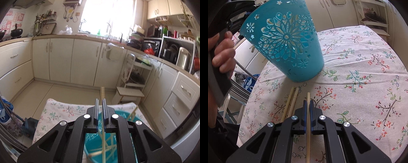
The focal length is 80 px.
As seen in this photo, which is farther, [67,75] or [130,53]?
[67,75]

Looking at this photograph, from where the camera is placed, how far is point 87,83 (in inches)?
47.01

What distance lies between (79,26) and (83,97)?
1.339 meters

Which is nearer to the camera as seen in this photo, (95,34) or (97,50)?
(97,50)

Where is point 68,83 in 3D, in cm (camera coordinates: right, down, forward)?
(-49.9, 3.1, 117.0)

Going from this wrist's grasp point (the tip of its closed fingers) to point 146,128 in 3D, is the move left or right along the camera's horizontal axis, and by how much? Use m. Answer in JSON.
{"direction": "right", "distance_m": 0.048}

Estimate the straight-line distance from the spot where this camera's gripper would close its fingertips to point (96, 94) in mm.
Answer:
1058

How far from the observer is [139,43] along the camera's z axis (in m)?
1.239

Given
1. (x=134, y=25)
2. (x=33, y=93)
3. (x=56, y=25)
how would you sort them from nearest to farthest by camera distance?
(x=33, y=93) → (x=56, y=25) → (x=134, y=25)

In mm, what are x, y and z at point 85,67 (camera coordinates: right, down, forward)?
(-195, -196, 1069)

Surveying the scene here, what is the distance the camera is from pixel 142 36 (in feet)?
3.849

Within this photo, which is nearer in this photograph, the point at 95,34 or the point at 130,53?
the point at 130,53

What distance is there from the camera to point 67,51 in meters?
0.932

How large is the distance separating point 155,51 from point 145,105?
89.4cm

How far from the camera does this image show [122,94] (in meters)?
0.830

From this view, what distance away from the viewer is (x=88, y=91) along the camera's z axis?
120.2 centimetres

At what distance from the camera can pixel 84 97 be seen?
3.503 feet

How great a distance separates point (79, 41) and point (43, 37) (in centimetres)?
58.5

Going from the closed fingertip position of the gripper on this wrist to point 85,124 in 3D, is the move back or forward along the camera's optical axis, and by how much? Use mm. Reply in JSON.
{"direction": "back", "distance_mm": 57}

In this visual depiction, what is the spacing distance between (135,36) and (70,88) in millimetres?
1439

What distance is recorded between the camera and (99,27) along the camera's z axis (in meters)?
1.285

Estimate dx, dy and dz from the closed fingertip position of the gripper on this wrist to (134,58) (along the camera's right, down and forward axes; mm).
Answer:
(419, -305, 692)

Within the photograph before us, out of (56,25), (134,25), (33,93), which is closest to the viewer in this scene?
(33,93)

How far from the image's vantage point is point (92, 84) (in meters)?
1.215

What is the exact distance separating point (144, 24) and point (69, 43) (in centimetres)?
163.2

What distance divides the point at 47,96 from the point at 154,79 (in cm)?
149.2

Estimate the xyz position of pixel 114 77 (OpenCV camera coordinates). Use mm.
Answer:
(239, -65, 1179)
